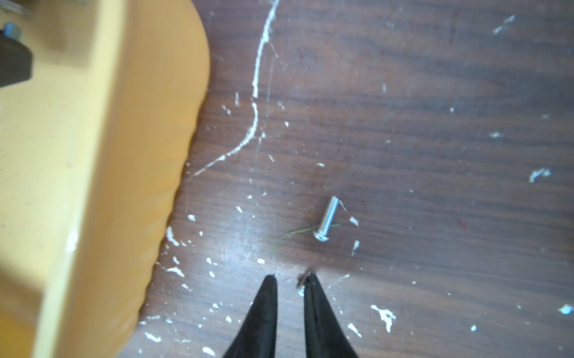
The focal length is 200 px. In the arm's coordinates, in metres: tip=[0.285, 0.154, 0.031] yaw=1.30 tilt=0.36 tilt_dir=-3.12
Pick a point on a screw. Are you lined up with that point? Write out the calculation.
Screw: pixel (320, 234)
Where the gripper would land: (292, 261)
Offset right in the image ≈ 0.016 m
Offset up in the image ≈ 0.019 m
Image right, in the arm's axes = (cos(yaw), sin(yaw)) = (cos(1.30), sin(1.30)) = (0.267, 0.964)
Image up, in the arm's axes = (-sin(yaw), cos(yaw)) = (-0.964, 0.267)
Move = offset right × image right + offset up × image up = 0.016 × (0.267, 0.964) + 0.019 × (-0.964, 0.267) = (-0.014, 0.020) m
Target = tip + move = (0.285, 0.154) + (-0.014, 0.020) = (0.271, 0.174) m
Length of the move = √((-0.014)² + 0.020²) = 0.024 m
Lined up (within 0.02 m)? 0.024 ≥ 0.02, so no
